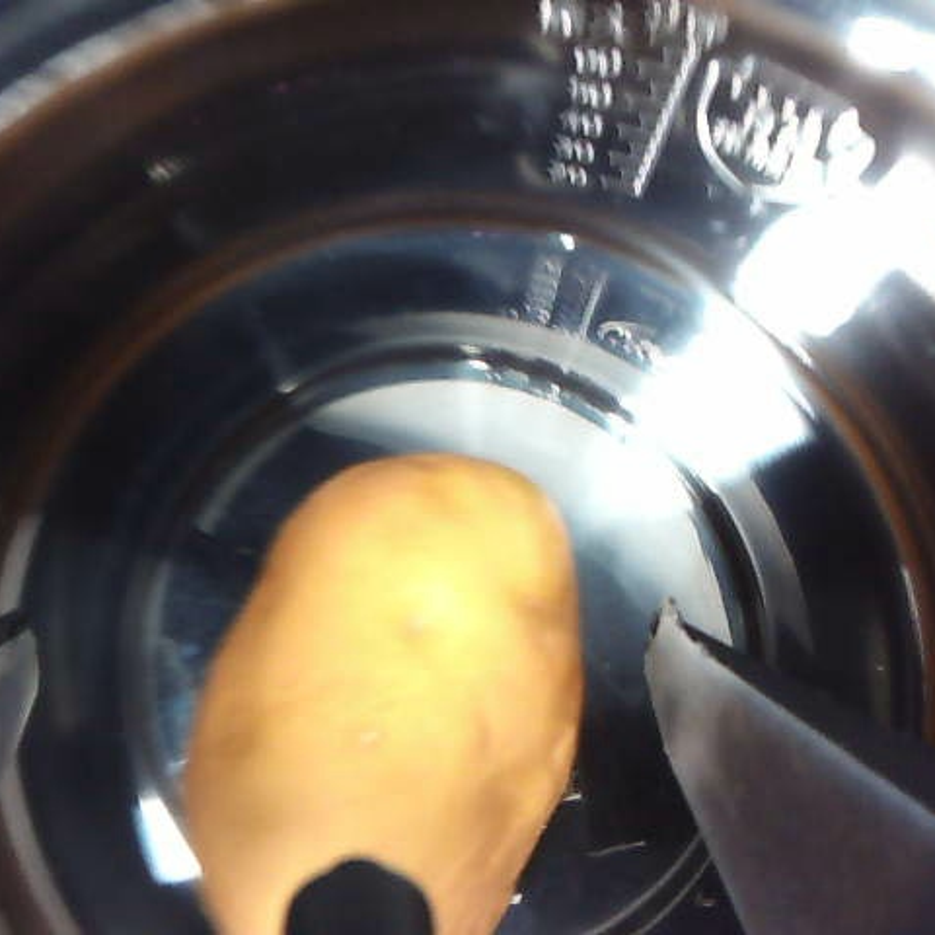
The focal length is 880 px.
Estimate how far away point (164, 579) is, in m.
0.201
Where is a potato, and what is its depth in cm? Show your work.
Location: (388, 719)
Opposite edges: (383, 460), (383, 863)
Apparent span = 863 − 460 = 403 px
True span ≈ 6.0 cm
Distance = focal length × true span / apparent span = 880 × 6.0 / 403 = 13.1 cm
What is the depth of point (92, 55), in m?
0.129
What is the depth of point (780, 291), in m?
0.162
